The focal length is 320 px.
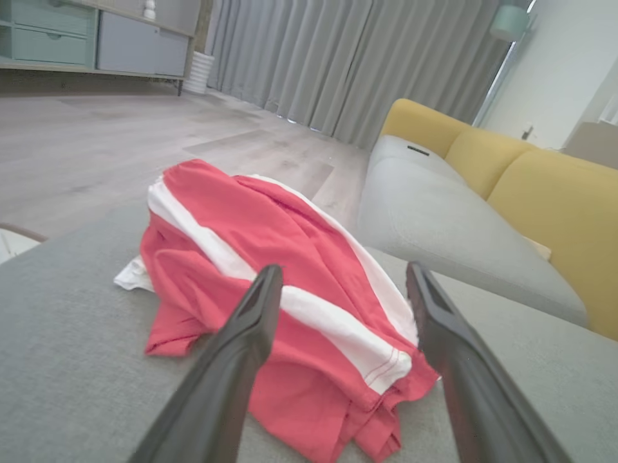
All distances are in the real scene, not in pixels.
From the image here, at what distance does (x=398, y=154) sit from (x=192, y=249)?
1.648 m

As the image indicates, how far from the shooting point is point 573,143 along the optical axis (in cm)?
155.3

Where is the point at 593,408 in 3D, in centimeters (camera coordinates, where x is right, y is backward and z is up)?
(30.0, -28.5, -18.8)

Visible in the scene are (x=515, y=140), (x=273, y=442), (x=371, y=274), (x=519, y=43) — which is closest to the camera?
(x=273, y=442)

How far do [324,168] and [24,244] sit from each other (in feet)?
6.255

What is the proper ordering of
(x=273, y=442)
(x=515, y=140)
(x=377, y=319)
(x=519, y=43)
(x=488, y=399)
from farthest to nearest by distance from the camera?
(x=519, y=43) > (x=515, y=140) > (x=377, y=319) > (x=273, y=442) > (x=488, y=399)

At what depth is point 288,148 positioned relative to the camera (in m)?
2.541

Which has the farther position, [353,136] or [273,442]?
[353,136]

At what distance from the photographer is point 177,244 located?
0.923 ft

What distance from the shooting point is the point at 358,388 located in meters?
0.207

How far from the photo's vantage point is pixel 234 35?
3577 millimetres

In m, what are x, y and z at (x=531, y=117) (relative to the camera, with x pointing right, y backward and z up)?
(1.592, -2.107, 0.827)

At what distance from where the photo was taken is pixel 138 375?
0.212 metres

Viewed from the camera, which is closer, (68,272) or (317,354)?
(317,354)

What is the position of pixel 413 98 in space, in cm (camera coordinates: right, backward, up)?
(117.1, -346.9, 149.2)

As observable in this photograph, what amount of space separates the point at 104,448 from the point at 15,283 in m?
0.170

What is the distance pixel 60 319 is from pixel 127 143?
1555 millimetres

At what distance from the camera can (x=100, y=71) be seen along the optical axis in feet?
6.511

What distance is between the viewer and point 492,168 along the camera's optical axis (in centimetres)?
165.0

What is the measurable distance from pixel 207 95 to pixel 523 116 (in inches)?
114.25

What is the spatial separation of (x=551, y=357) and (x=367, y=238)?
0.542 metres

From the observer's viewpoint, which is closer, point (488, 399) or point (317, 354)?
point (488, 399)

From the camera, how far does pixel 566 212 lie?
3.166ft
